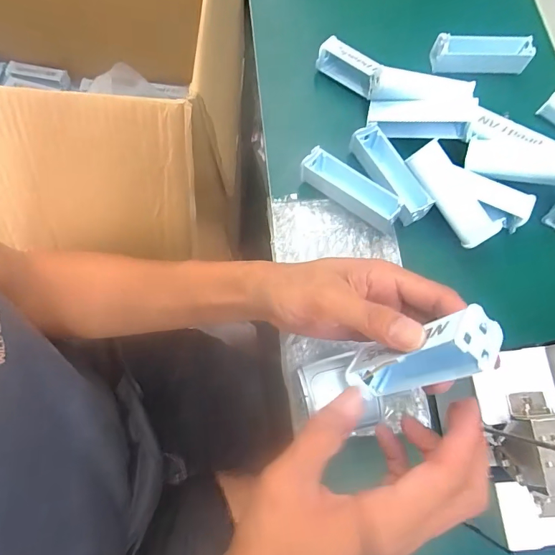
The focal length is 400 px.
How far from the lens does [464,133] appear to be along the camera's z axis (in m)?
0.39

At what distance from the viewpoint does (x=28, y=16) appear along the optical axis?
0.67m

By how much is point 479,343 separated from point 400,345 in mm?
41

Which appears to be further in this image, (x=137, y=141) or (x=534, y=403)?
(x=137, y=141)

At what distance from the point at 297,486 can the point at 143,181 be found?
273mm

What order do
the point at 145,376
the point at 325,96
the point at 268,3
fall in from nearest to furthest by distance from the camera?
the point at 325,96, the point at 145,376, the point at 268,3

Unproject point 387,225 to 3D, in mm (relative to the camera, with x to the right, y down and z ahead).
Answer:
(105, -50, 383)

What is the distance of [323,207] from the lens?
0.40m

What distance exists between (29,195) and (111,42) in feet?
1.62

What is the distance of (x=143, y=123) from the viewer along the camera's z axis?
31.6 cm

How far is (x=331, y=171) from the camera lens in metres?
0.40

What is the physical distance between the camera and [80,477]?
0.30 m

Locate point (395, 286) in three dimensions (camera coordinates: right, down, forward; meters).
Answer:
(0.076, 0.006, 0.260)

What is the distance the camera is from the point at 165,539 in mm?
437

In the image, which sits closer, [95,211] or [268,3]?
[95,211]

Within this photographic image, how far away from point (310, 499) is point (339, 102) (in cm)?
42.0

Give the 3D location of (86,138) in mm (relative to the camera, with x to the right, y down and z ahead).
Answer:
(-153, -112, 321)

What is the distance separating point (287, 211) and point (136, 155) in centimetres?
14.6

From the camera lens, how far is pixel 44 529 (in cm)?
25.5

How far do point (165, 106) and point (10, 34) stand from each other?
0.60m

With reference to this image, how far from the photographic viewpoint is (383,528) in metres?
0.19

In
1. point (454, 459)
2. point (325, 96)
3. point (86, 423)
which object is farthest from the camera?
point (325, 96)

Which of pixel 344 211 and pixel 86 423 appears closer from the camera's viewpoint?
pixel 86 423
